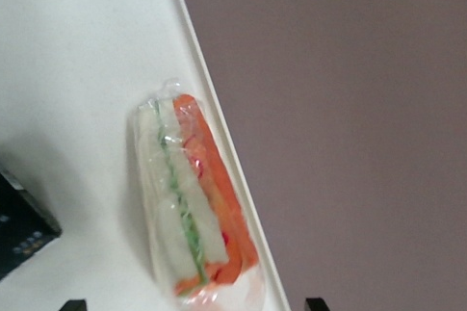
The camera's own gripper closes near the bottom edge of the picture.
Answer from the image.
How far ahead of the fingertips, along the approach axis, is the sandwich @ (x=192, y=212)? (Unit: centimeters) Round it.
Still 8 cm.
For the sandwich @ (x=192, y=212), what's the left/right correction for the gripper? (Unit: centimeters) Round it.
1 cm left, more or less.
